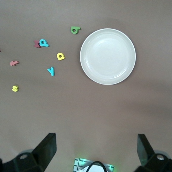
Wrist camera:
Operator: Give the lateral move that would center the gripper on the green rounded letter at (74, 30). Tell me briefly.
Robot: 0.102 metres to the left, approximately.
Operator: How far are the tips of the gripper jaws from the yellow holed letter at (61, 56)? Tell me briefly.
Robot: About 0.434 metres.
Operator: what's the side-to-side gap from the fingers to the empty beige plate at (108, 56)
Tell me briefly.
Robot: Something like 0.018 metres to the right.
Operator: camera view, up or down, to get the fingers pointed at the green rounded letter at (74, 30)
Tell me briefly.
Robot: Up, in the image.
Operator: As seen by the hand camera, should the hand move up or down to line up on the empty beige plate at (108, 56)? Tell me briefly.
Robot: Up, in the camera frame.
